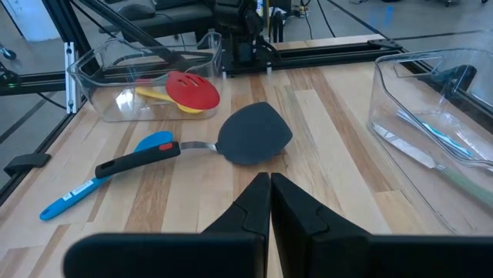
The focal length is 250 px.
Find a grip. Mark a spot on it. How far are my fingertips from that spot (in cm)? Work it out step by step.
Where the fingertips would meet: pixel (271, 182), depth ≈ 10.9 cm
Grip: pixel (166, 150), depth ≈ 35.7 cm
Forward = object depth − fingertip depth = 35.7 − 10.9 = 24.8 cm
Right of the fingertips ≈ -12.5 cm
Down from the fingertips ≈ -0.2 cm
Total distance = √(forward² + right² + down²) = √(24.8² + (-12.5)² + (-0.2)²) = 27.8 cm
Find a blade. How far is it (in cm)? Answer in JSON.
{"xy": [408, 149], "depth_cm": 36.6}
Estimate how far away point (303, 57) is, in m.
0.608
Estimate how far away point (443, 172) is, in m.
0.331
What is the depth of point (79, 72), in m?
0.473
